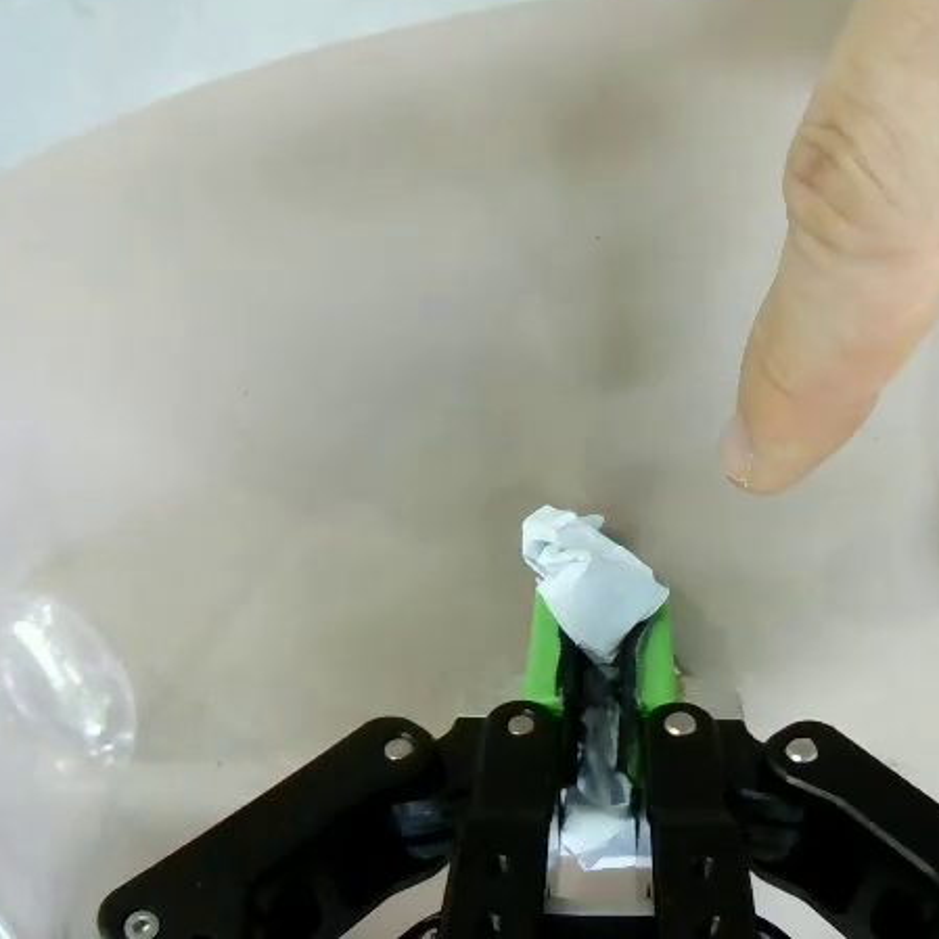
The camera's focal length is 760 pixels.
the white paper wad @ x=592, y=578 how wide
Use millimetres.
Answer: 18
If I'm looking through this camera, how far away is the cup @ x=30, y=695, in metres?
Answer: 0.173
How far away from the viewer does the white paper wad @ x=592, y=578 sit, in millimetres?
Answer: 138
